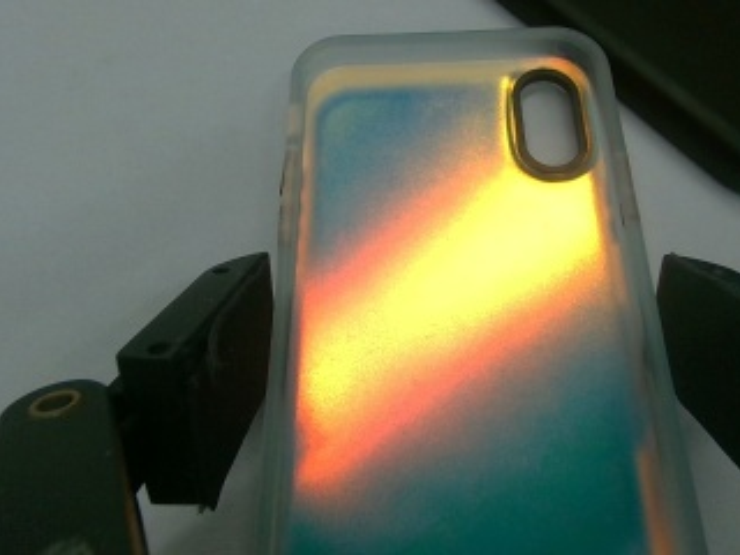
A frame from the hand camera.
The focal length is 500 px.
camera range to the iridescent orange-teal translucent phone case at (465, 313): 8.9 cm.
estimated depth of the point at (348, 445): 8.3 cm.
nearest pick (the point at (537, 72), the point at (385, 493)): The point at (385, 493).
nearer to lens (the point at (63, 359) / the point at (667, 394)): The point at (667, 394).
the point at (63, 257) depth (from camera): 11.7 cm.
